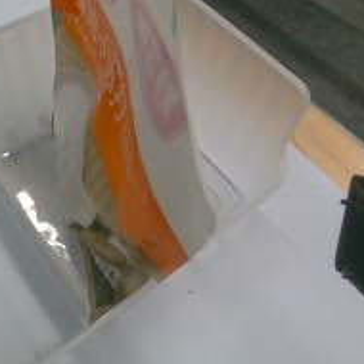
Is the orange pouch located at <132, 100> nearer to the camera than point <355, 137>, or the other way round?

The orange pouch located at <132, 100>.

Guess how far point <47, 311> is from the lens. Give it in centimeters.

Approx. 22.3 cm.

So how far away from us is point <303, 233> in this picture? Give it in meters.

Approx. 0.282 m.

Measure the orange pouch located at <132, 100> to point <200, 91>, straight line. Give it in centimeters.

Approx. 14.2 cm.

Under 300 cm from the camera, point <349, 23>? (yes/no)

Yes.

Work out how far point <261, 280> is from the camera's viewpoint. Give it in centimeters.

Approx. 26.0 cm.

